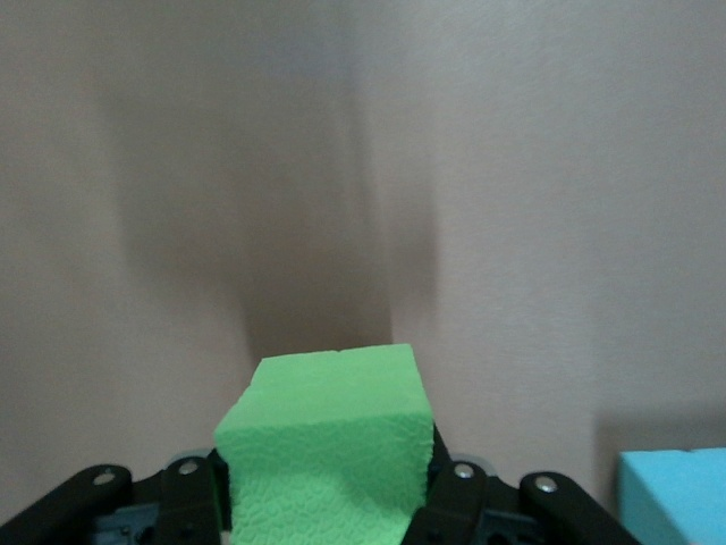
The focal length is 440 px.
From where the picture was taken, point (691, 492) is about 177mm away.
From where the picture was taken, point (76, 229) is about 216mm away.
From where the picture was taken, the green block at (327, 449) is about 112mm away.
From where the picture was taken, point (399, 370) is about 143mm away.
